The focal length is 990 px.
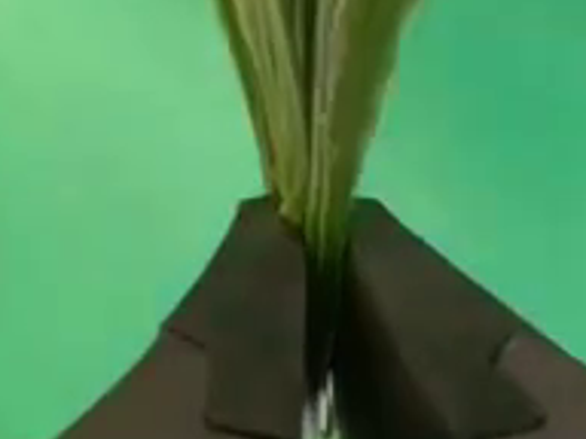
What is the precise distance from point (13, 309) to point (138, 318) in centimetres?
3.6

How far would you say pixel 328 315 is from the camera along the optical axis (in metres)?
0.096

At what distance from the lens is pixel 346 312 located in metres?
0.091

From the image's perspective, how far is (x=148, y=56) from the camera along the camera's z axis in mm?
258

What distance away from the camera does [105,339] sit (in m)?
0.247

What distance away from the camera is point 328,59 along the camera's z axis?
0.098m

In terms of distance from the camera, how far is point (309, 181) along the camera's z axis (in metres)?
0.103

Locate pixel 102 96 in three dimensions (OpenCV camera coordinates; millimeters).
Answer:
(-51, -33, 259)

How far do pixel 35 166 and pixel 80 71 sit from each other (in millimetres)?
28

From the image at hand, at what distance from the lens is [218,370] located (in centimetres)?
7.0

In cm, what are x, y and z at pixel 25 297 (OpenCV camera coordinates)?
(-7.0, 2.0, 25.5)

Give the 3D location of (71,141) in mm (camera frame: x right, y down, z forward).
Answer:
(-59, -21, 259)

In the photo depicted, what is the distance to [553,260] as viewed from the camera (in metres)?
0.224

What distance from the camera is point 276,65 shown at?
0.325ft
